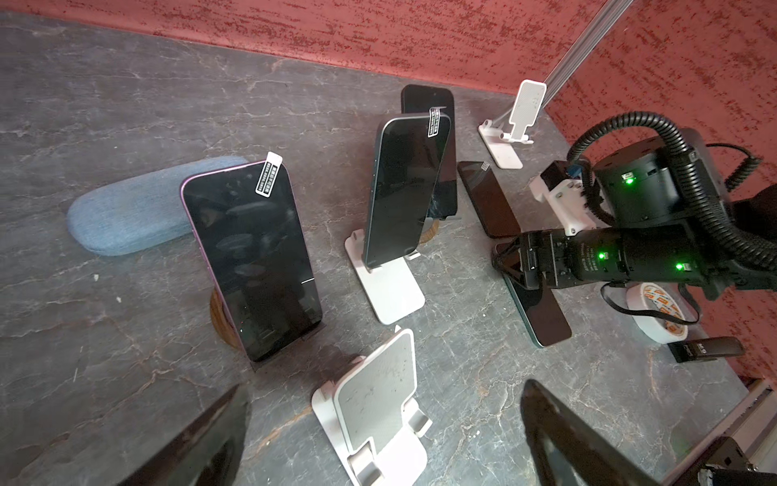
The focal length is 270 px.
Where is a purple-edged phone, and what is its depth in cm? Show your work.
Position in the image: (252, 260)
Edge pixels: (229, 167), (278, 351)
Size in the image = sqrt((278 - 229)^2 + (351 - 167)^2) = 190 px
Real size: about 14.5 cm
Distance from the camera = focal length * real size / size in the image = 270 * 14.5 / 190 = 20.6 cm
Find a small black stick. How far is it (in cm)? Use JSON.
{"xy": [706, 349], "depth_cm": 42.5}
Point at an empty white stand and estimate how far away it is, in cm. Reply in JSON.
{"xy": [378, 404], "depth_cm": 18.8}
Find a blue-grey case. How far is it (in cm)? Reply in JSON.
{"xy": [126, 211], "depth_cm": 25.1}
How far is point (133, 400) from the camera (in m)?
0.215
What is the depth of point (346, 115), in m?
0.465
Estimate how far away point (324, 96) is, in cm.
47.1
